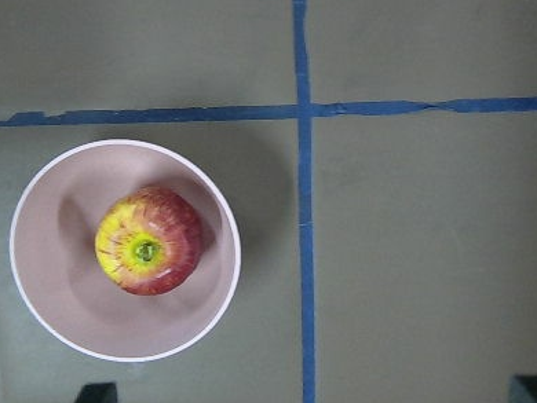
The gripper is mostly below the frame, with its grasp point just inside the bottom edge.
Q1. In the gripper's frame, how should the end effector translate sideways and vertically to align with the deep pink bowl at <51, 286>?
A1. It's 15.8 centimeters to the left and 5.2 centimeters down in the gripper's frame.

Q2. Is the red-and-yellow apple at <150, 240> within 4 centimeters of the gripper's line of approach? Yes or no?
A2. no

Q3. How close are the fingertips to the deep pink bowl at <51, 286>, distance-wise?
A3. 32.2 centimeters away.

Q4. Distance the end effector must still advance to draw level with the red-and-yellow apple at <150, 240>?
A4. I'd say 25.7 centimeters.

